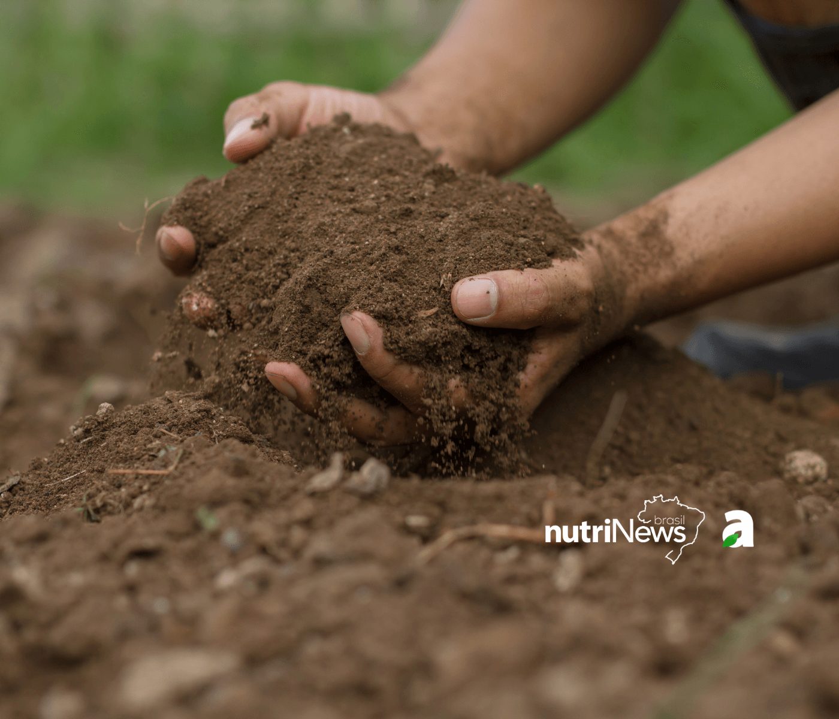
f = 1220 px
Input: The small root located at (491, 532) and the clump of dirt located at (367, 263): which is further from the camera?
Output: The more distant is the clump of dirt.
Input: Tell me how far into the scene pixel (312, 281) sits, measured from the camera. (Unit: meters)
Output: That's 0.544 m.
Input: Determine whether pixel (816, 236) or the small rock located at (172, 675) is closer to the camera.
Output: The small rock located at (172, 675), it seems.
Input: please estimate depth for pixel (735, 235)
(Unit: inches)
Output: Close to 24.0 in.
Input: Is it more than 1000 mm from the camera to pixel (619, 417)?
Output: Nope
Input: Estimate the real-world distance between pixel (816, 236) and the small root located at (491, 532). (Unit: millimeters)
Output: Estimated: 277 mm.
